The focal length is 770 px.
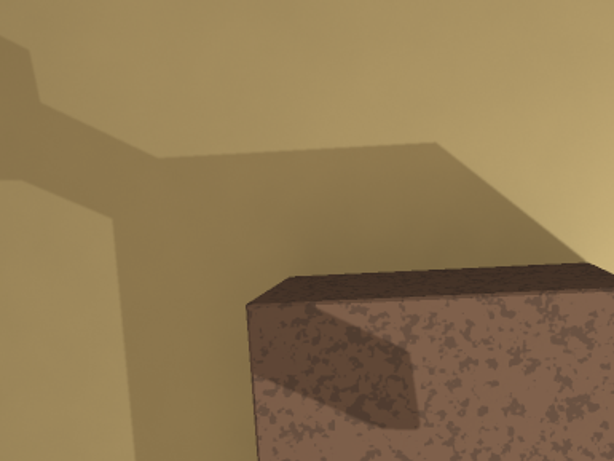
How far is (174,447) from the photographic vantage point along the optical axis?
0.858 feet

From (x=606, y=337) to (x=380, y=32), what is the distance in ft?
0.392

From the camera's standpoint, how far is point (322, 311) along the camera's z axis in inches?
7.39

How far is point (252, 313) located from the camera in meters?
0.190

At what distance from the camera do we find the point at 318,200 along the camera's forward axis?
0.818ft

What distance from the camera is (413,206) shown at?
24.5 cm

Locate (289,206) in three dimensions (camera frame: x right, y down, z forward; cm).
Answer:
(-0.5, -0.7, 25.1)

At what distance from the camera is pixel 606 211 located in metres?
0.235

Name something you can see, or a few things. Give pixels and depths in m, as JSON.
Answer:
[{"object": "box", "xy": [448, 455], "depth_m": 0.185}]

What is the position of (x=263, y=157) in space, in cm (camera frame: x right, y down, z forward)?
(-1.3, -2.3, 25.1)

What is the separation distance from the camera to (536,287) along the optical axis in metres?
0.186

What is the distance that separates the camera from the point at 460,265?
243 mm
